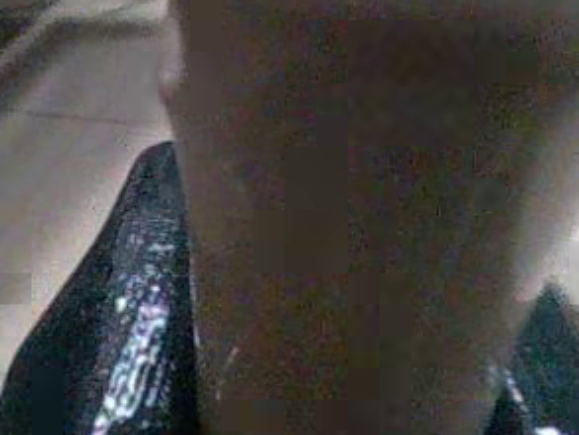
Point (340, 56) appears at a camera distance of two inches.
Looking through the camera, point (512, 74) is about two inches away.
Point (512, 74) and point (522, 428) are one inch apart.
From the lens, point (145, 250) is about three inches away.
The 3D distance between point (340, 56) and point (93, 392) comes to one inch.
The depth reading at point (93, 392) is two inches.
